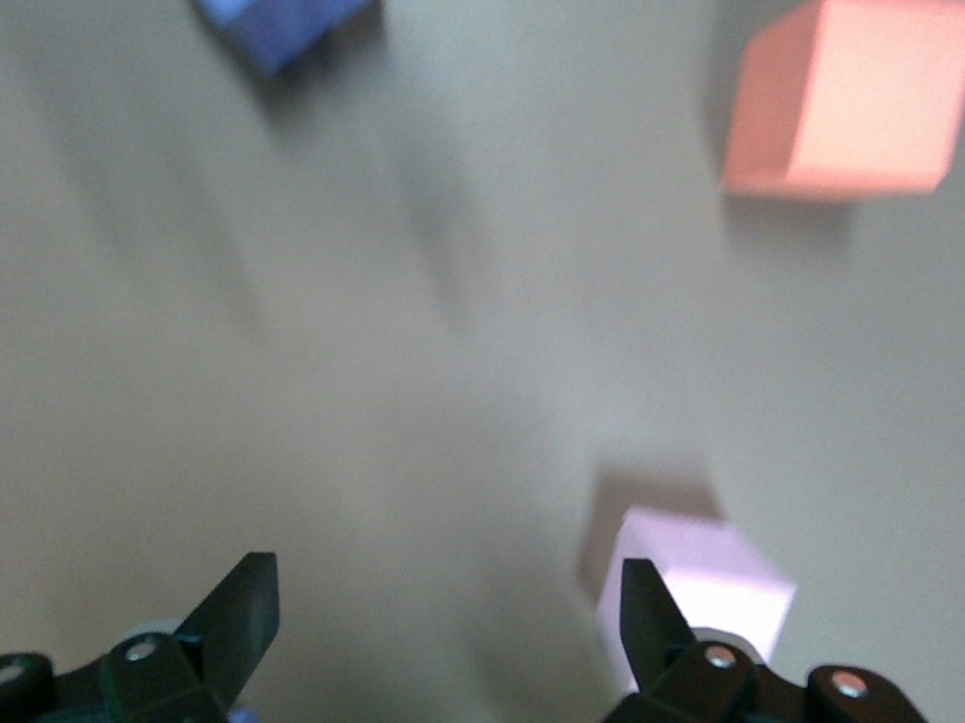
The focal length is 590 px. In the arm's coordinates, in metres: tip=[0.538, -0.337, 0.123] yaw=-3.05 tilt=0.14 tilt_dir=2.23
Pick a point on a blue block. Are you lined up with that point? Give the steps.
Blue block: pixel (273, 30)
Where the gripper would land: (446, 442)
Offset right in the picture: about -0.058 m
Offset up in the picture: about 0.176 m
Picture right, in the arm's axes = (cos(yaw), sin(yaw)) = (cos(-3.05), sin(-3.05)) = (-0.996, -0.091)
Picture up, in the arm's axes = (-sin(yaw), cos(yaw)) = (0.091, -0.996)
Move = offset right * picture right + offset up * picture up = -0.058 * (-0.996, -0.091) + 0.176 * (0.091, -0.996) = (0.074, -0.170) m
New position = tip + move = (0.538, -0.337) + (0.074, -0.170) = (0.612, -0.507) m
Distance to move = sqrt(0.074^2 + (-0.170)^2) = 0.185 m
Lined up (within 0.02 m)? 0.185 >= 0.02, so no
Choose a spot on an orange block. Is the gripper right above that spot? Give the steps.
Orange block: pixel (849, 101)
Where the gripper would land: (446, 442)
Offset right in the picture: about 0.152 m
Offset up in the picture: about 0.144 m
Picture right, in the arm's axes = (cos(yaw), sin(yaw)) = (cos(-3.05), sin(-3.05)) = (-0.996, -0.091)
Picture up, in the arm's axes = (-sin(yaw), cos(yaw)) = (0.091, -0.996)
Move = offset right * picture right + offset up * picture up = 0.152 * (-0.996, -0.091) + 0.144 * (0.091, -0.996) = (-0.138, -0.157) m
New position = tip + move = (0.538, -0.337) + (-0.138, -0.157) = (0.400, -0.494) m
Distance to move = sqrt((-0.138)^2 + (-0.157)^2) = 0.209 m
Lined up (within 0.02 m)? 0.209 >= 0.02, so no
